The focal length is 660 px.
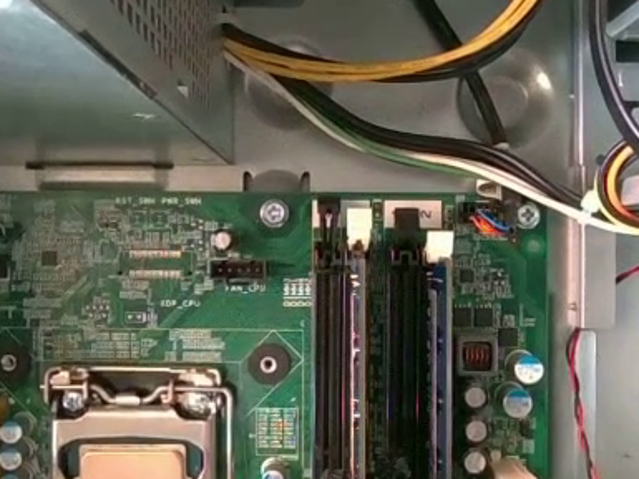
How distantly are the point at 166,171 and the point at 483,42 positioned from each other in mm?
96

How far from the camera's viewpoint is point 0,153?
0.571 feet

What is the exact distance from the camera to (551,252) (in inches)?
7.65

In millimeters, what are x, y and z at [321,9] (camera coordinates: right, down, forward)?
(1, -70, 199)

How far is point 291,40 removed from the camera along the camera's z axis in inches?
7.82

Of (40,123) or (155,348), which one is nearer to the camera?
(40,123)

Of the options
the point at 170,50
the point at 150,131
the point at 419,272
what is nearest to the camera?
the point at 170,50

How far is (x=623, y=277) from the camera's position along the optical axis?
0.658ft

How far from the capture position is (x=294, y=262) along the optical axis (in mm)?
188

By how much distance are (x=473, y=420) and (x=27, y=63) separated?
14.2 centimetres

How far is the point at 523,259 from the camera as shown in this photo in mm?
189

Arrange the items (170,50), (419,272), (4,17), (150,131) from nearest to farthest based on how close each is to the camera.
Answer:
(4,17), (170,50), (150,131), (419,272)

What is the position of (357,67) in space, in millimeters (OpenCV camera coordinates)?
(10, -43, 164)

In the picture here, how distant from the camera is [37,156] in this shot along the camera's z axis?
0.182 meters

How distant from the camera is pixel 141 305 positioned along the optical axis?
18.8 centimetres

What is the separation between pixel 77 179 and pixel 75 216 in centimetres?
1.2

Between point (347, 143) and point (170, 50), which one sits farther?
point (347, 143)

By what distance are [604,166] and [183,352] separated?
0.404ft

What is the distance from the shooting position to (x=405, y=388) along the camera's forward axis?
17.5 cm

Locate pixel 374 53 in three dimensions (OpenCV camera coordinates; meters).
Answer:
(0.017, -0.056, 0.198)

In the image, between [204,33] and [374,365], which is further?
[374,365]

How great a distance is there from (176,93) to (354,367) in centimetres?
8.5

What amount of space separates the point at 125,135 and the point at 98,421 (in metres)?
0.086
